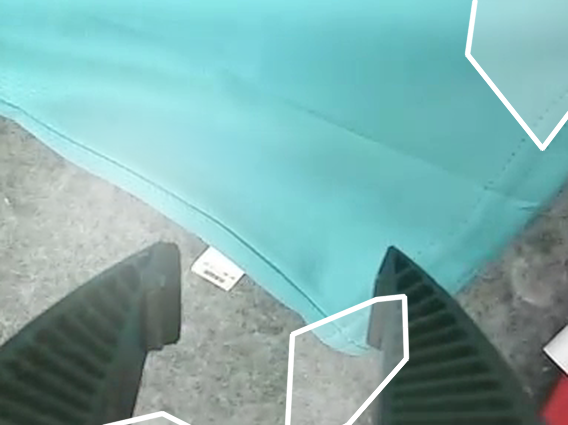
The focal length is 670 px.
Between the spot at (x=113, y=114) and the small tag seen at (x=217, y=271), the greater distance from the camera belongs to the small tag seen at (x=217, y=271).
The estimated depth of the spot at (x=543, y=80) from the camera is 7.3 inches.
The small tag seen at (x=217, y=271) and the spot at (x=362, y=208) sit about 1.9 inches from each other.
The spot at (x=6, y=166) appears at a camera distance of 7.5 inches.
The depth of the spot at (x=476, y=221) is 7.9 inches.
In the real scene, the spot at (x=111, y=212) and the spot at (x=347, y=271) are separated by 2.9 inches, point to point.
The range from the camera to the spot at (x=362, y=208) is 7.7 inches.
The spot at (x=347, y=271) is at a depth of 7.9 inches.
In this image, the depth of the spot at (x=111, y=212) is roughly 7.9 inches.
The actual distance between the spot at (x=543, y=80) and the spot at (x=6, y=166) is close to 6.0 inches.
